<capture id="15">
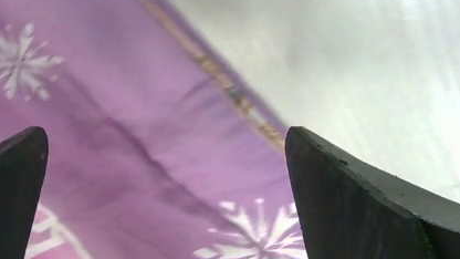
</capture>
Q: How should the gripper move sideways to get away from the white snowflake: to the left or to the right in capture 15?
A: right
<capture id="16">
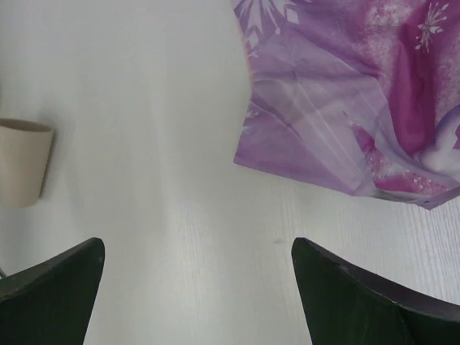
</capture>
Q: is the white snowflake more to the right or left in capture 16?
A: right
